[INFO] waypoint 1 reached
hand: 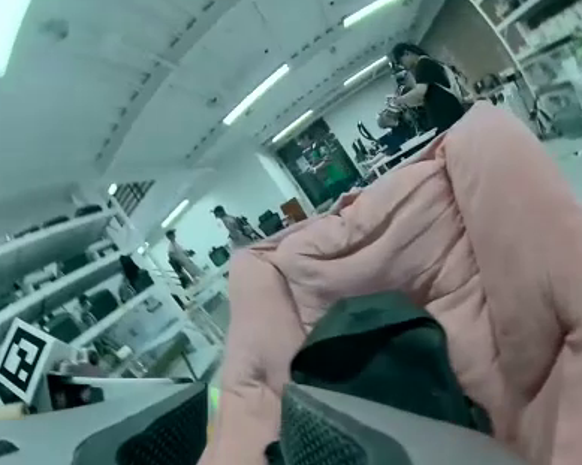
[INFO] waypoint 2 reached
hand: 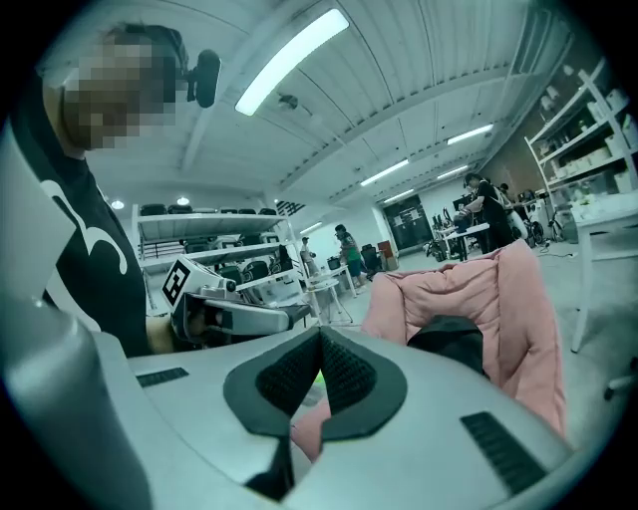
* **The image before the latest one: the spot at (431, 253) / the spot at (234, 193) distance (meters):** 5.0
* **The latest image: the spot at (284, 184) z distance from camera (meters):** 3.1
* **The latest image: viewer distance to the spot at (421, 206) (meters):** 4.6
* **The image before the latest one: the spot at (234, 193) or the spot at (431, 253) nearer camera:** spot at (431, 253)
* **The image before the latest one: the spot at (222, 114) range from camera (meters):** 3.8
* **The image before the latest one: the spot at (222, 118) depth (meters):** 3.9
